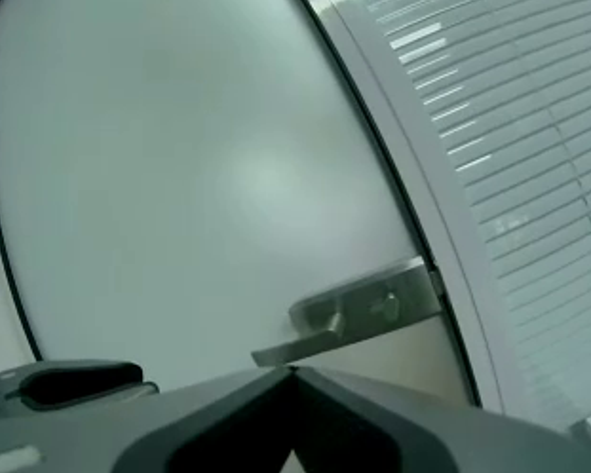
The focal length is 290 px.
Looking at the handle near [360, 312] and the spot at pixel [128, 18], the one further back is the spot at pixel [128, 18].
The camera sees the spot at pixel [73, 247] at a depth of 45.2 centimetres.
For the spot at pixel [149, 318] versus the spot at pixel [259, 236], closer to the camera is the spot at pixel [259, 236].
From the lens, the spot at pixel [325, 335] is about 29.5 centimetres away.
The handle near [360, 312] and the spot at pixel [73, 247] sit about 50.6 centimetres from each other.
